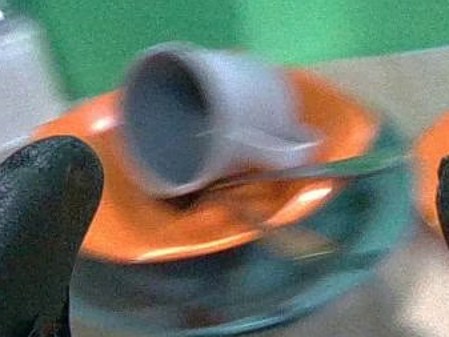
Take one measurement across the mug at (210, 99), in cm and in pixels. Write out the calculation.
Physical size ≈ 6.7 cm
Opposite edges: (197, 47), (229, 174)
Apparent size = √((229 − 197)² + (174 − 47)²) = 131 px
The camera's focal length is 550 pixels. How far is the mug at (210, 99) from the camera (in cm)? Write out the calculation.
Depth = focal length × physical size ÷ apparent size = 550 × 6.7 ÷ 131 = 28.1 cm
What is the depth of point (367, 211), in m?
0.290
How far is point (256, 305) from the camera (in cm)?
24.8
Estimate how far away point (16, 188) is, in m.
0.077
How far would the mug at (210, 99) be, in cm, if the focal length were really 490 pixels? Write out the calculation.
Depth = focal length × physical size ÷ apparent size = 490 × 6.7 ÷ 131 = 25.1 cm
